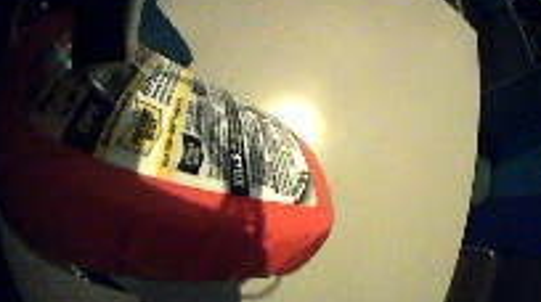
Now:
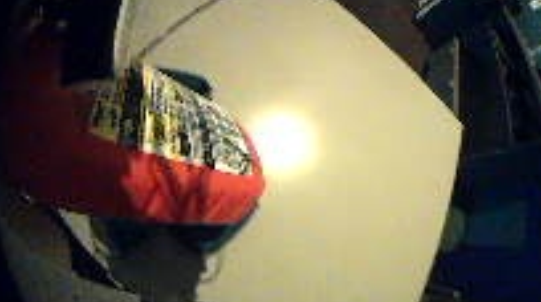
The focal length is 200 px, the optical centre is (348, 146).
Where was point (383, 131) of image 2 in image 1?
[376, 2]
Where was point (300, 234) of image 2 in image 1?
[251, 100]
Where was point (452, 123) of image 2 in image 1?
[464, 24]
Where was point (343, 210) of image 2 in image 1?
[324, 74]
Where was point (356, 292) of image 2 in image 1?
[358, 214]
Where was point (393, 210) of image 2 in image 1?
[405, 91]
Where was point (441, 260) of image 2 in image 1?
[468, 218]
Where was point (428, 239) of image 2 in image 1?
[461, 145]
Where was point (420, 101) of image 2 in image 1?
out of view
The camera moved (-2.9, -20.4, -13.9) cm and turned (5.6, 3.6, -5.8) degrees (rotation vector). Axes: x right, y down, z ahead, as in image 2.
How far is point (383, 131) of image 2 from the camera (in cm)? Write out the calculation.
In image 1: (376, 2)
Lens distortion: too large to triangulate
Depth by eye ~ 50.7 cm
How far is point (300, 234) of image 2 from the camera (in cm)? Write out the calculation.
In image 1: (251, 100)
Lens distortion: too large to triangulate
Depth by eye ~ 34.4 cm
